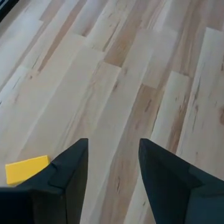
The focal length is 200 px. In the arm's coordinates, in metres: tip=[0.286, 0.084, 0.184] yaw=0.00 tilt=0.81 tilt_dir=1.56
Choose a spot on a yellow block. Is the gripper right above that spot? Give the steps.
Yellow block: at (25, 169)
Spot straight below the gripper: (104, 190)
Offset right in the picture ≈ -0.112 m
Offset up in the picture ≈ 0.026 m
Picture right, in the arm's axes = (cos(yaw), sin(yaw)) = (cos(0.00), sin(0.00)) = (1.000, 0.000)
Picture up, in the arm's axes = (-sin(yaw), cos(yaw)) = (0.000, 1.000)
Move = offset right · picture right + offset up · picture up = -0.112 · (1.000, 0.000) + 0.026 · (0.000, 1.000) = (-0.112, 0.026) m
New position = tip + move = (0.286, 0.084) + (-0.112, 0.026) = (0.174, 0.110) m
Distance to move = √((-0.112)² + 0.026²) = 0.115 m
Lined up (within 0.02 m)? 0.115 ≥ 0.02, so no
